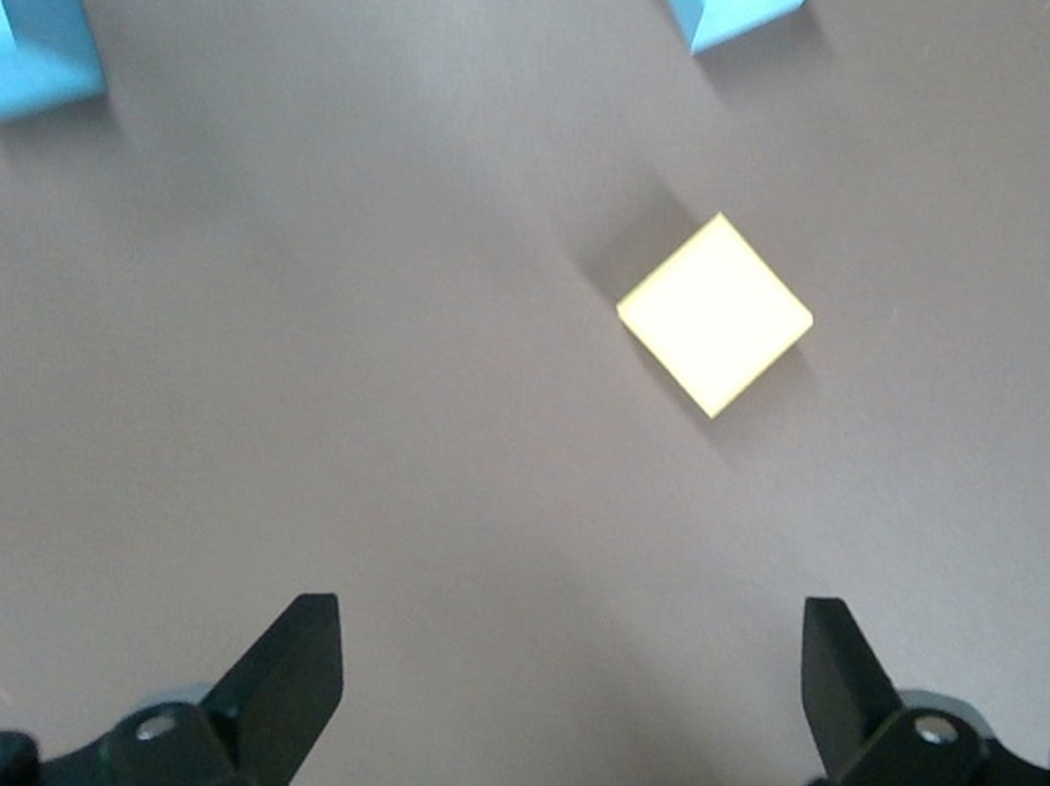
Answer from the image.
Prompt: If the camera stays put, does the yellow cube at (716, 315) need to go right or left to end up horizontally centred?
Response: left

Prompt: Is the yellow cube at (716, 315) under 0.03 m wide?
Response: no

